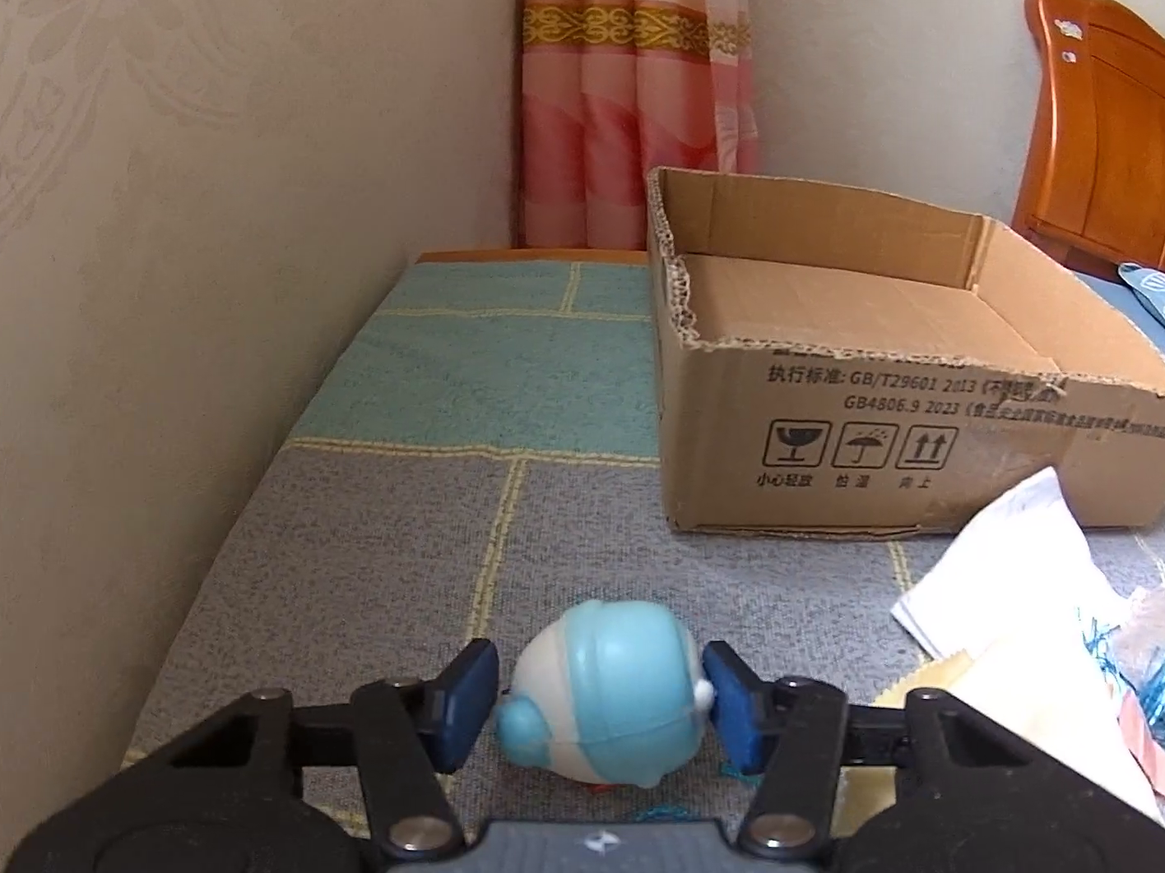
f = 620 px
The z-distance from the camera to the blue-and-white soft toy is 0.121 m.
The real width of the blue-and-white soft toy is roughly 0.043 m.
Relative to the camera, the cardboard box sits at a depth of 0.162 m.
